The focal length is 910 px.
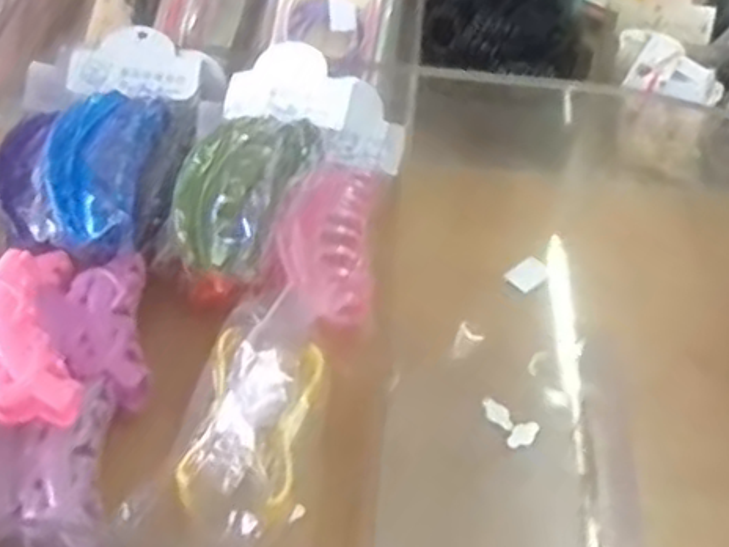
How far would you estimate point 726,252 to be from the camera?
1.763 ft

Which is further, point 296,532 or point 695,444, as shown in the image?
point 695,444

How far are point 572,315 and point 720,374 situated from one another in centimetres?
7.8

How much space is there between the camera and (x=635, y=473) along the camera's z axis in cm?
44.4

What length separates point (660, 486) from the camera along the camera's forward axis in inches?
17.39

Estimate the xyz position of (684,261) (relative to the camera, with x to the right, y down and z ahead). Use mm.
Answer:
(179, -8, 530)

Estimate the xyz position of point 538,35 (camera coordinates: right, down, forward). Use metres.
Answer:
(0.105, -0.146, 0.552)

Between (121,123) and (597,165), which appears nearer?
(121,123)

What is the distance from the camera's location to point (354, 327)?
455 millimetres

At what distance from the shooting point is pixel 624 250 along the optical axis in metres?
0.528

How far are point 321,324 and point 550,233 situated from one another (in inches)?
6.00

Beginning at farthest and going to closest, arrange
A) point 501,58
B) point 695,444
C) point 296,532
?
point 501,58 → point 695,444 → point 296,532

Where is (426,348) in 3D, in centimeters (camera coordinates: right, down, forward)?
(3.0, 3.5, 45.7)

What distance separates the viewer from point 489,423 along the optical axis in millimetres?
444

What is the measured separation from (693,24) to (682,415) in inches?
11.17

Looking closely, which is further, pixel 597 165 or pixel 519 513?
pixel 597 165

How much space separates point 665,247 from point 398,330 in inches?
7.05

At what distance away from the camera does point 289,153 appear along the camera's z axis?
0.451 m

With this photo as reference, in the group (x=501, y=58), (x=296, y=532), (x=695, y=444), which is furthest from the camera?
(x=501, y=58)

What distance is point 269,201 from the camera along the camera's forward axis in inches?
17.11

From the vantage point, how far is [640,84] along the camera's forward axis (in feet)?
1.809

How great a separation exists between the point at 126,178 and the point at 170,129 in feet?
0.181

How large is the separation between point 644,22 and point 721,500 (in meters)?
0.326
